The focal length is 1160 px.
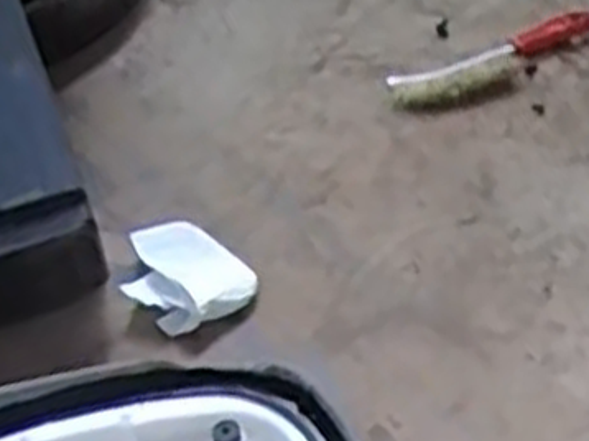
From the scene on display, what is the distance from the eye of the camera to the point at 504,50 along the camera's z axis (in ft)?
3.681

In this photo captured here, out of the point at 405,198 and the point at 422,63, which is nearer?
the point at 405,198

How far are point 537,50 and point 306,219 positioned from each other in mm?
306

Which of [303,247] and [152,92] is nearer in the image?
[303,247]

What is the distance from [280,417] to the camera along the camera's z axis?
2.582 feet

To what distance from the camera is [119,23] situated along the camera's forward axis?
115.6 cm

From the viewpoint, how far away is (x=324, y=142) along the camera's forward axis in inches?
41.37

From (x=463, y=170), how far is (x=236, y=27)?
0.283m

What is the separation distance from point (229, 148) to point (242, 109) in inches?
2.59

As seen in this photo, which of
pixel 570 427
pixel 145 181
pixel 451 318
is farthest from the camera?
pixel 145 181

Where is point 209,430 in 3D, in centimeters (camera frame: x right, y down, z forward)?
(-5.7, 14.2, 78.5)

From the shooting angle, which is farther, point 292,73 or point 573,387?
point 292,73

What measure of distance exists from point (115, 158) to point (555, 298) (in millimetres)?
399

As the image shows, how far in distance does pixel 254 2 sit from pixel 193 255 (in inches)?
13.08

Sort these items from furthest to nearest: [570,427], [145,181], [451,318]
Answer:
[145,181], [451,318], [570,427]

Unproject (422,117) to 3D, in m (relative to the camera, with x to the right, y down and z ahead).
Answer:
(0.117, -0.094, 1.071)

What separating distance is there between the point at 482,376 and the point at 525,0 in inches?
18.72

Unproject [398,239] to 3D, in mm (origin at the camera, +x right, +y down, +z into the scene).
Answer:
(87, 16, 970)

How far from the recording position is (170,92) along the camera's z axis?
1.100 meters

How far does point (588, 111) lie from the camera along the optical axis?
1.073 meters

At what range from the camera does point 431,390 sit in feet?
2.873

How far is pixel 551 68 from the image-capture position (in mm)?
1109

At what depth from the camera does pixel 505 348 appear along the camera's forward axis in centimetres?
89.8
